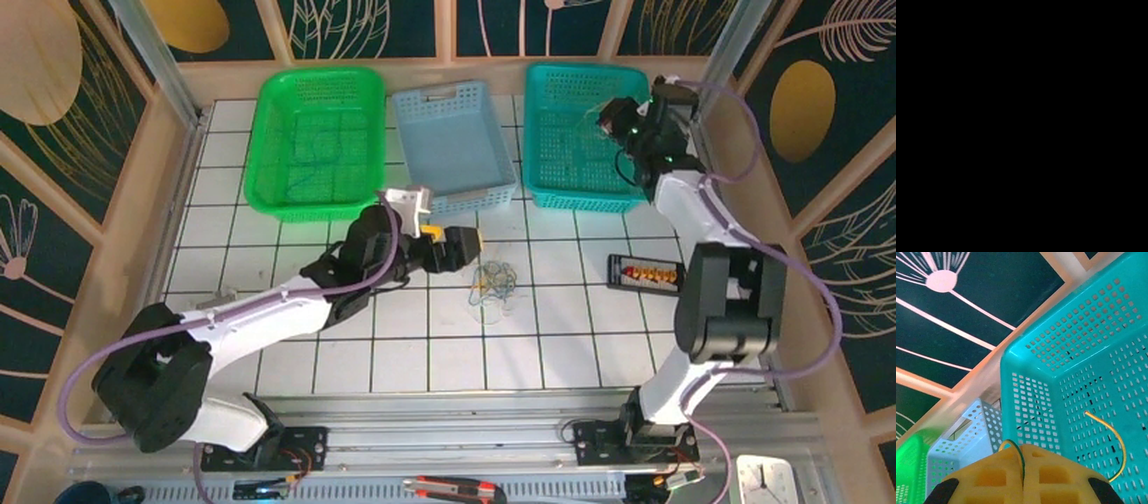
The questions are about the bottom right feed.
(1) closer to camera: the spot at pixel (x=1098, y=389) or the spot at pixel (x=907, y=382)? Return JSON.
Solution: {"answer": "spot at pixel (x=1098, y=389)"}
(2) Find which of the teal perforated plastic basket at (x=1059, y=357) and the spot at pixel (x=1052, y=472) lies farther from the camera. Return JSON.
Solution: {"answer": "teal perforated plastic basket at (x=1059, y=357)"}
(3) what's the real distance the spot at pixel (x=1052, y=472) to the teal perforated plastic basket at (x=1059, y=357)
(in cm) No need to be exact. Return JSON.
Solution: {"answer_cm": 31}
